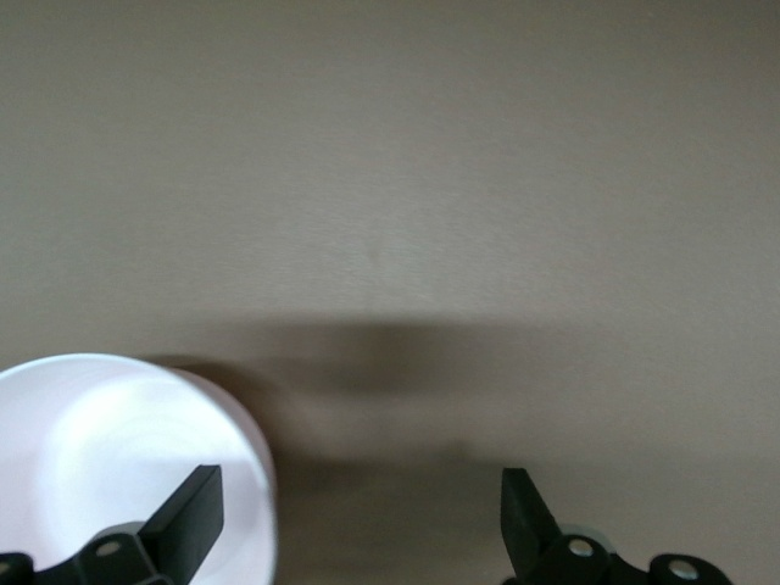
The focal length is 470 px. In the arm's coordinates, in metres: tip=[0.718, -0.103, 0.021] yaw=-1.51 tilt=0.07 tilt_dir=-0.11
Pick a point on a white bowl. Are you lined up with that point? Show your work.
White bowl: at (104, 433)
Spot straight below the gripper: (368, 446)
Gap right in the image ≈ -0.108 m
Gap up in the image ≈ 0.008 m
Image right, in the arm's axes = (cos(yaw), sin(yaw)) = (cos(-1.51), sin(-1.51)) = (0.061, -0.998)
Image up, in the arm's axes = (-sin(yaw), cos(yaw)) = (0.998, 0.061)
Move = gap right × image right + gap up × image up = -0.108 × (0.061, -0.998) + 0.008 × (0.998, 0.061) = (0.001, 0.108) m
Goal = tip + move = (0.718, -0.103) + (0.001, 0.108) = (0.719, 0.005) m
Length of the move = √(0.001² + 0.108²) = 0.108 m
Lined up (within 0.02 m)? 0.108 ≥ 0.02, so no
